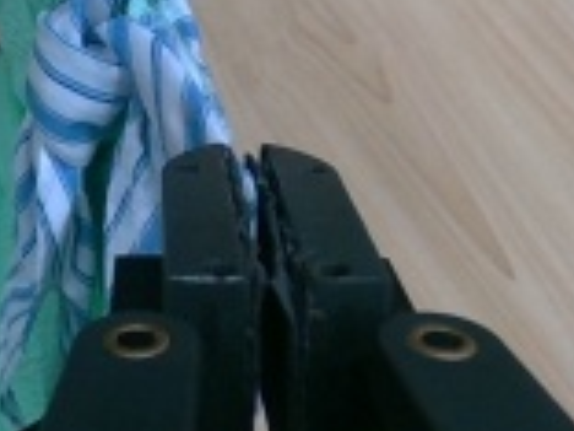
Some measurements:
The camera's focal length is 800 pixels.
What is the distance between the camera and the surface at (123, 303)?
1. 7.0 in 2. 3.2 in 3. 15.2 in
2
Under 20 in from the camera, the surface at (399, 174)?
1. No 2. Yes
2
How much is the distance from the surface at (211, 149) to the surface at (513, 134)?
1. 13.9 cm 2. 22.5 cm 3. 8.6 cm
2
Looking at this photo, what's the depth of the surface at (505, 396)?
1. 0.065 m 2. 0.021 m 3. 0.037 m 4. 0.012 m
1
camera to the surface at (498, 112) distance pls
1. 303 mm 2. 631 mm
1
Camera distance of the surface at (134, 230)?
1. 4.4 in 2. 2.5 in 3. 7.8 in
1
